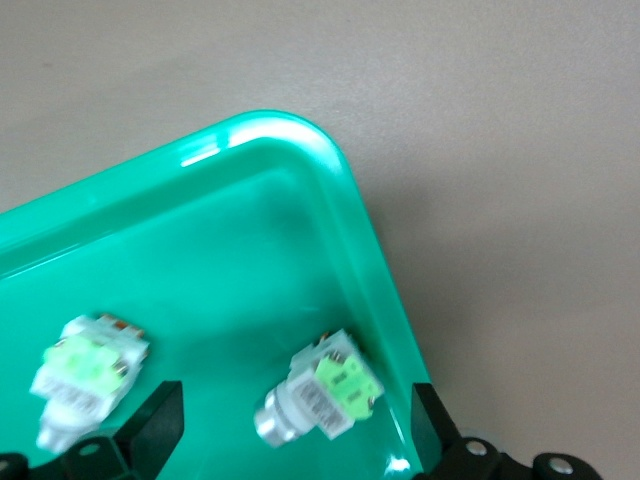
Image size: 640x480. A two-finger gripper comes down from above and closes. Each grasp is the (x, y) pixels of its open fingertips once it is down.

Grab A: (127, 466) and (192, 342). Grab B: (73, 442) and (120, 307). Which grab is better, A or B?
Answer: B

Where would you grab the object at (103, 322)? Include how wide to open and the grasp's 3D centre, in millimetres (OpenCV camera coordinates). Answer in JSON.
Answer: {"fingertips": [[55, 298], [131, 431]], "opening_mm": 84, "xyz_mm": [-122, 66, 206]}

